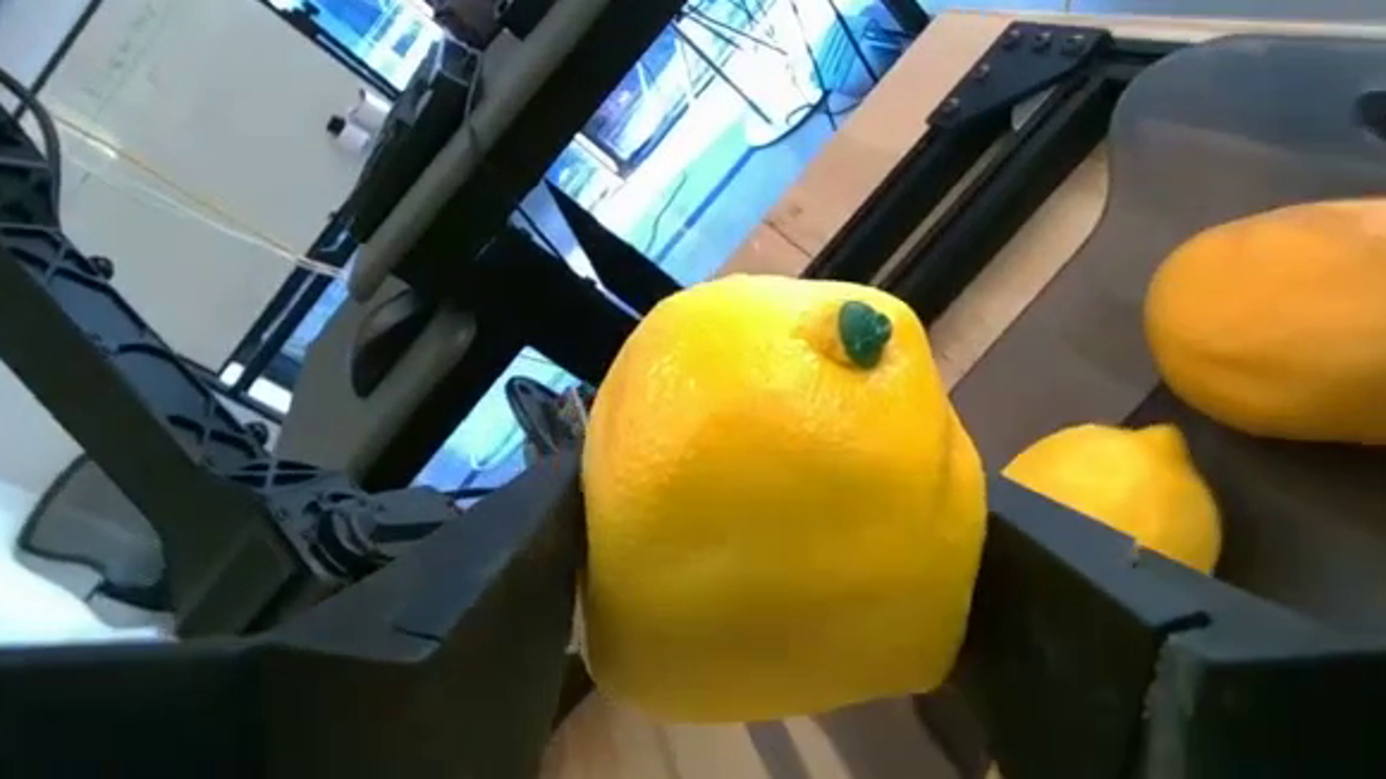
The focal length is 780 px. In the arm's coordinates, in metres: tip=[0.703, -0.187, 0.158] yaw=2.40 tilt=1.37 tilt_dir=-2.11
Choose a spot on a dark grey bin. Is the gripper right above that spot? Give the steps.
Dark grey bin: pixel (1272, 135)
Spot straight below the gripper: (765, 484)
Error right in the picture ≈ 0.103 m
Error up in the picture ≈ 0.116 m
Picture right, in the arm's axes = (cos(yaw), sin(yaw)) = (cos(2.40), sin(2.40)) = (-0.737, 0.675)
Picture up, in the arm's axes = (-sin(yaw), cos(yaw)) = (-0.675, -0.737)
Move = error right * picture right + error up * picture up = 0.103 * (-0.737, 0.675) + 0.116 * (-0.675, -0.737) = (-0.154, -0.016) m
New position = tip + move = (0.703, -0.187) + (-0.154, -0.016) = (0.549, -0.203) m
Distance to move = sqrt((-0.154)^2 + (-0.016)^2) = 0.155 m
Lined up (within 0.02 m)? 0.155 >= 0.02, so no
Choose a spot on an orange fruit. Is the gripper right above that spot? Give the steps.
Orange fruit: pixel (1310, 311)
Spot straight below the gripper: (765, 484)
Error right in the picture ≈ 0.078 m
Error up in the picture ≈ 0.060 m
Picture right, in the arm's axes = (cos(yaw), sin(yaw)) = (cos(2.40), sin(2.40)) = (-0.737, 0.675)
Picture up, in the arm's axes = (-sin(yaw), cos(yaw)) = (-0.675, -0.737)
Move = error right * picture right + error up * picture up = 0.078 * (-0.737, 0.675) + 0.060 * (-0.675, -0.737) = (-0.098, 0.008) m
New position = tip + move = (0.703, -0.187) + (-0.098, 0.008) = (0.605, -0.179) m
Distance to move = sqrt((-0.098)^2 + 0.008^2) = 0.098 m
Lined up (within 0.02 m)? 0.098 >= 0.02, so no
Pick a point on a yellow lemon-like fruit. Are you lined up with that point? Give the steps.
Yellow lemon-like fruit: pixel (773, 493)
Spot straight below the gripper: (765, 484)
Error right in the picture ≈ 0.014 m
Error up in the picture ≈ -0.021 m
Picture right, in the arm's axes = (cos(yaw), sin(yaw)) = (cos(2.40), sin(2.40)) = (-0.737, 0.675)
Picture up, in the arm's axes = (-sin(yaw), cos(yaw)) = (-0.675, -0.737)
Move = error right * picture right + error up * picture up = 0.014 * (-0.737, 0.675) + (-0.021) * (-0.675, -0.737) = (0.004, 0.025) m
New position = tip + move = (0.703, -0.187) + (0.004, 0.025) = (0.707, -0.162) m
Distance to move = sqrt(0.004^2 + 0.025^2) = 0.025 m
Lined up (within 0.02 m)? 0.025 >= 0.02, so no
